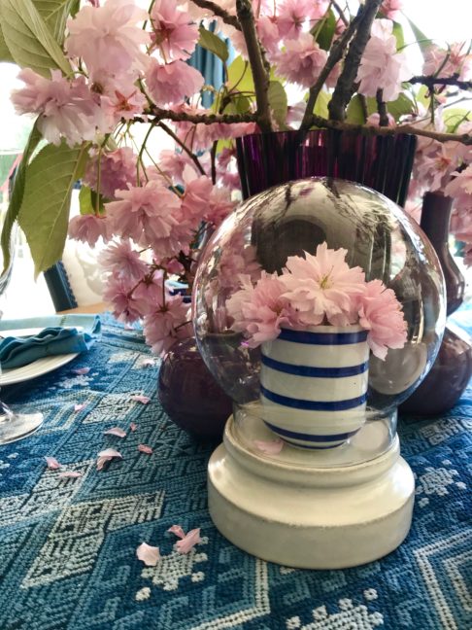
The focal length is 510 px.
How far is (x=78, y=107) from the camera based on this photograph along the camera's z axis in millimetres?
301

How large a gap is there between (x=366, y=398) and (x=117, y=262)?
0.80 feet

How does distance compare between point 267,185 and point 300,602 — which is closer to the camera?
point 300,602

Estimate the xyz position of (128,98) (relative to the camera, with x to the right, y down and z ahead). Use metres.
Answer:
(-0.07, -0.15, 0.35)

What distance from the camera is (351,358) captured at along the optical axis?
1.09 feet

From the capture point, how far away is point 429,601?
30 cm

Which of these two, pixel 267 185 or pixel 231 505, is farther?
pixel 267 185

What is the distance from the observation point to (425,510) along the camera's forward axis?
391mm

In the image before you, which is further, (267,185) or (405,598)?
(267,185)

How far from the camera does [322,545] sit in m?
0.33

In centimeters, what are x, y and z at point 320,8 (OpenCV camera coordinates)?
(7, -26, 44)

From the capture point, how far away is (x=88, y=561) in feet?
1.11

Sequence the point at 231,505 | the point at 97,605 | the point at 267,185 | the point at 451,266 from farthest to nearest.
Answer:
the point at 451,266 → the point at 267,185 → the point at 231,505 → the point at 97,605

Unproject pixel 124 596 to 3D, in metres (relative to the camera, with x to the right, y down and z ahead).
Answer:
(-0.07, 0.17, 0.31)

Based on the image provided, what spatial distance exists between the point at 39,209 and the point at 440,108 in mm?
343

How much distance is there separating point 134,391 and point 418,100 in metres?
0.45

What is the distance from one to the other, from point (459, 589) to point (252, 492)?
14 cm

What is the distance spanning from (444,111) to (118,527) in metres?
0.46

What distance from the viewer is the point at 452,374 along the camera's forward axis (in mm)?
518

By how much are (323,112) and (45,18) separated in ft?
0.88

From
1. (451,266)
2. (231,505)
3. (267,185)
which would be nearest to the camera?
(231,505)

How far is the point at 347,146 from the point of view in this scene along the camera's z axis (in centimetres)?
40

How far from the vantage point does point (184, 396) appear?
17.8 inches
